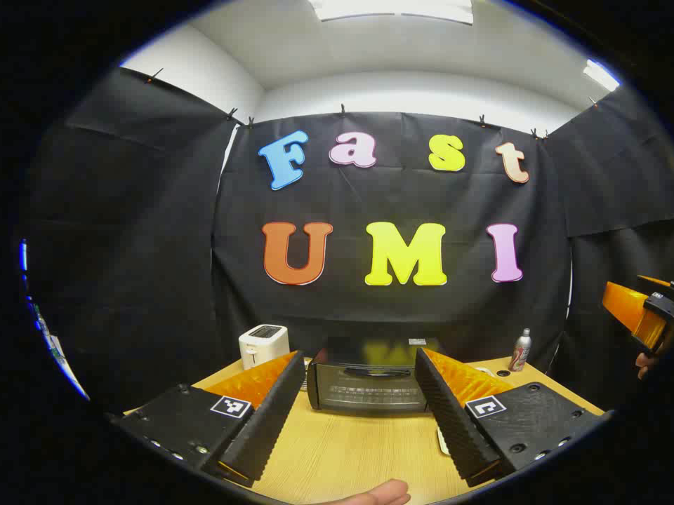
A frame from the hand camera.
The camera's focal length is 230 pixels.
closest to lens, the spot at (192, 357) or the spot at (322, 417): the spot at (322, 417)
measured depth of the slim can at (520, 349): 449 mm
the spot at (420, 233) distance from lens: 824 mm
the black electric oven at (367, 386) vs the white toaster at (263, 344) nearer: the black electric oven
depth reading for the spot at (369, 174): 908 mm
farthest of the spot at (370, 334) and the spot at (252, 395): the spot at (370, 334)
the spot at (382, 288) z distance from camera: 804 mm
